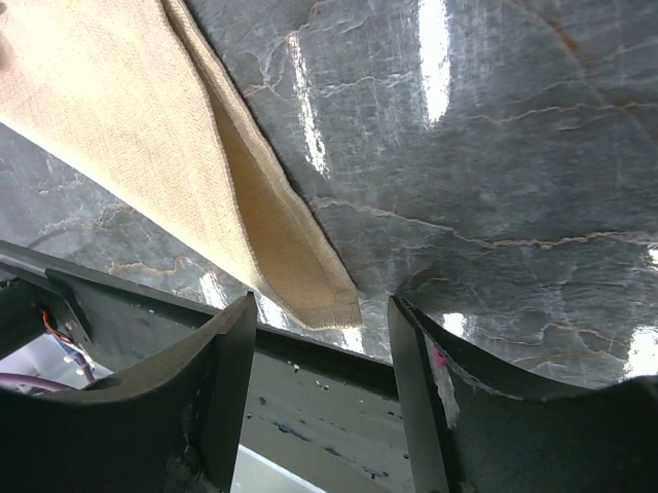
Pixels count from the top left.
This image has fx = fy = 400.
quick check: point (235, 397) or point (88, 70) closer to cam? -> point (235, 397)
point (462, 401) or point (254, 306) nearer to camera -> point (462, 401)
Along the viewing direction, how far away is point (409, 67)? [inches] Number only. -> 4.1
